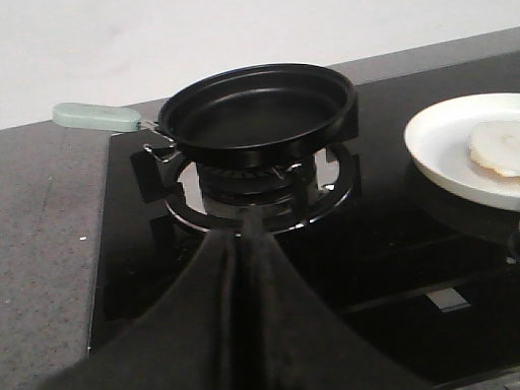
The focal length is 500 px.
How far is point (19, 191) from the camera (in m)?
0.524
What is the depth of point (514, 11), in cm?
74.9
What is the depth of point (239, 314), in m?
0.095
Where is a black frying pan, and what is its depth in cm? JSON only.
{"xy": [269, 115], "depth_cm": 45.3}
